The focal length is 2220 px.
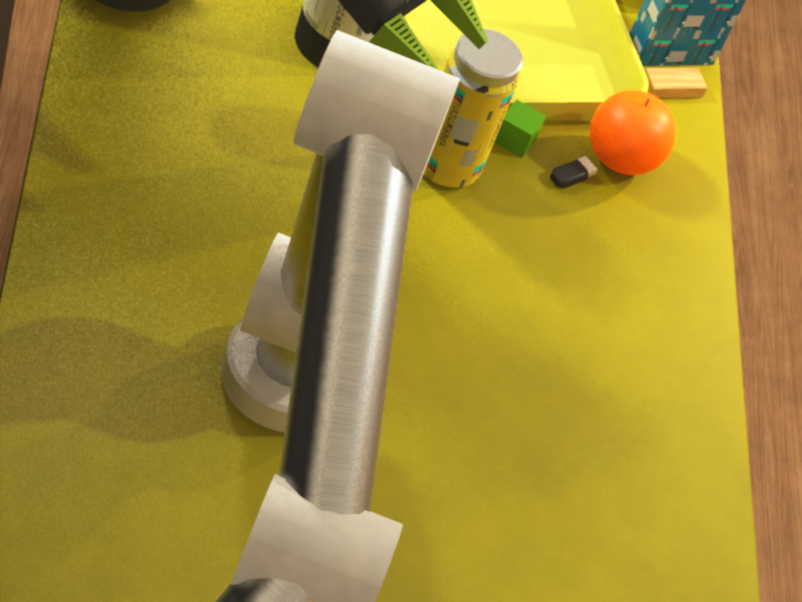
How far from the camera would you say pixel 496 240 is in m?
2.054

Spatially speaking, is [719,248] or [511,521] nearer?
[511,521]

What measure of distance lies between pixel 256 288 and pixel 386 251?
0.831 ft

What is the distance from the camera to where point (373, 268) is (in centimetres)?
153.1

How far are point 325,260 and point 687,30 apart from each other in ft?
2.652

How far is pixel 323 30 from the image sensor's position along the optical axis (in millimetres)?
2105

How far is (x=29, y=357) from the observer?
1.840 meters

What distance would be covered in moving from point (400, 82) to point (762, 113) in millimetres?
1885

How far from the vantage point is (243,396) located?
1.839m

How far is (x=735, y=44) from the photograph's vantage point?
3.434 meters

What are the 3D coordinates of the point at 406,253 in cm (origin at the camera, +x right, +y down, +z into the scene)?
(0.5, -4.3, 201.6)

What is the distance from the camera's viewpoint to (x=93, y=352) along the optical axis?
185.9 centimetres

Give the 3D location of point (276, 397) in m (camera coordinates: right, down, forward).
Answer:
(-0.103, 0.079, 1.833)

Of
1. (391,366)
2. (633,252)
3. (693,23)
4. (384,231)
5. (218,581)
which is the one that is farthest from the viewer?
(693,23)

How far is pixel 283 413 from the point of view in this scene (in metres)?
1.831

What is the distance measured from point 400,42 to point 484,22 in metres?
0.414

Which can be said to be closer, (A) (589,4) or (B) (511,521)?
(B) (511,521)
